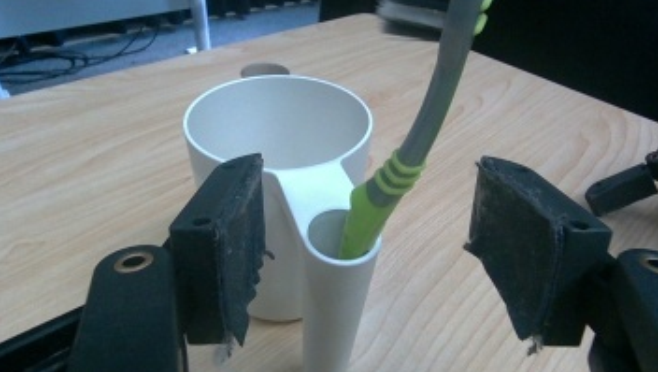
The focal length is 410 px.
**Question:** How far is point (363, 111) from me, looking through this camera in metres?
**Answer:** About 0.177m.

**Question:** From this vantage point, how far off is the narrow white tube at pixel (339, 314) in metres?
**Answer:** About 0.139m.

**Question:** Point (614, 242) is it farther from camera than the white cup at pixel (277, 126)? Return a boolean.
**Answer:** True

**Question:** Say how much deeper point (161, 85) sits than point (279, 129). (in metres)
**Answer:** About 0.170m.

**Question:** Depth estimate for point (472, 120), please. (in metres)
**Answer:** About 0.366m.

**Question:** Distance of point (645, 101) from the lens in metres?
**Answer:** About 0.941m.

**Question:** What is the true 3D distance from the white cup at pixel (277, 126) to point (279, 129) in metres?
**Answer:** About 0.002m.

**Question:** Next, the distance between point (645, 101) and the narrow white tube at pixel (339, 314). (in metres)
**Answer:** About 1.123m.

